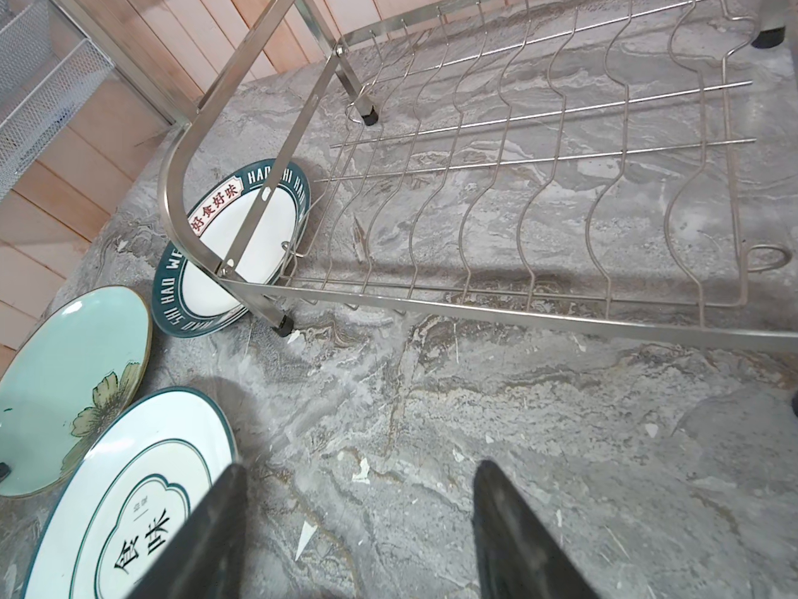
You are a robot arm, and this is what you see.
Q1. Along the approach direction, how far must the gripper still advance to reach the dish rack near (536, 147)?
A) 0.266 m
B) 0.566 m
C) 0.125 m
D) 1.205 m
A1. A

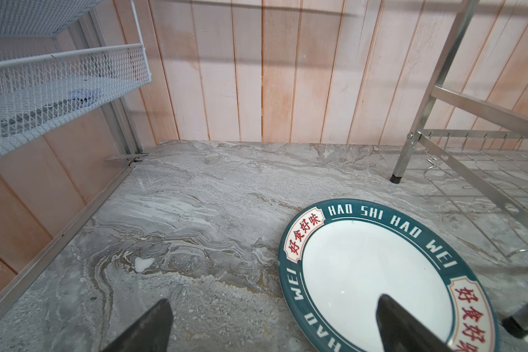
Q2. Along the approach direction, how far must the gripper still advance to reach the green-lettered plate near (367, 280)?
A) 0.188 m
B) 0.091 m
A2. B

